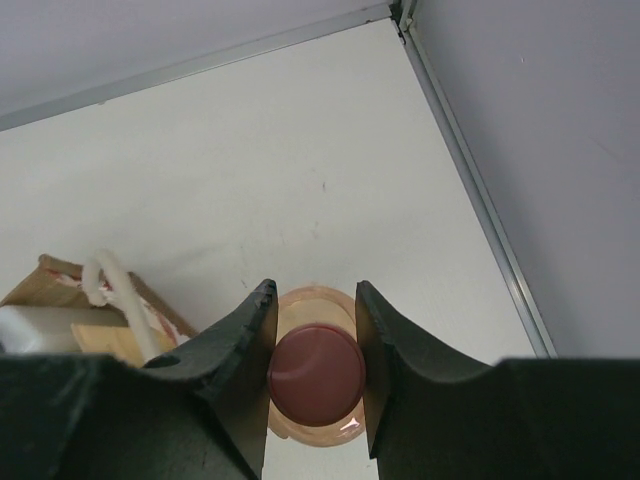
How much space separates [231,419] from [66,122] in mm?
563

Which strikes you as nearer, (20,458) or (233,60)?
(20,458)

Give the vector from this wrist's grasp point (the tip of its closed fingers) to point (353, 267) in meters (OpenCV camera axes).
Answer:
(0.039, 0.011, 0.310)

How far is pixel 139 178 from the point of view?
481mm

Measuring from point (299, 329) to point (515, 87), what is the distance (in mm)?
401

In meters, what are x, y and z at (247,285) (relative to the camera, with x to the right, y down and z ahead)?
(-0.086, 0.050, 0.454)

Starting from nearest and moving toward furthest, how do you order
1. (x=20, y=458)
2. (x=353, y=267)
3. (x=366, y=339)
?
(x=20, y=458)
(x=366, y=339)
(x=353, y=267)

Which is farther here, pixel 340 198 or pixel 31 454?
pixel 340 198

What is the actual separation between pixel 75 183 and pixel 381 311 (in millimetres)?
501

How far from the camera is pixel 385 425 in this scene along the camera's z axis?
0.09 metres

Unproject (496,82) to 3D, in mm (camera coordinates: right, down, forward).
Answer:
(192, -177, 425)

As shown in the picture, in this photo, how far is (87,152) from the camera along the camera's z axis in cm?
48.9

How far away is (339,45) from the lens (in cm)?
52.4

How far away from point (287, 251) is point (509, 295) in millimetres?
266

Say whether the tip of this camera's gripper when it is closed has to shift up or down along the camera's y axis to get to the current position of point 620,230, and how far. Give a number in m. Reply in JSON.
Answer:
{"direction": "up", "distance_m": 0.028}

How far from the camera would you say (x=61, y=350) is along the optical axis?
30.5 cm

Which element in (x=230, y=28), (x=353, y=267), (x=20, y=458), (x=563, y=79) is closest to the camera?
(x=20, y=458)

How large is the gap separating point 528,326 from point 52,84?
66.6 centimetres

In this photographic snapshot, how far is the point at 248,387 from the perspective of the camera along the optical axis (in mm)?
87

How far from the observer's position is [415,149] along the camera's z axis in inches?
19.29

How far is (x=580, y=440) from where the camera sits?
0.03m

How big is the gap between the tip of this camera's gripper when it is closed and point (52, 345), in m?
0.26

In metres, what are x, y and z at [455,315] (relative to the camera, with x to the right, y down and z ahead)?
(0.155, 0.084, 0.448)

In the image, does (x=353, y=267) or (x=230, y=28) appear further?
(x=230, y=28)

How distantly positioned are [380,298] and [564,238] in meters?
0.36

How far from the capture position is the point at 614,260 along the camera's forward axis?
346mm

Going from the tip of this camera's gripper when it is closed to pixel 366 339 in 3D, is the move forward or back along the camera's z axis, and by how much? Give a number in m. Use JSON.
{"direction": "back", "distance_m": 0.035}
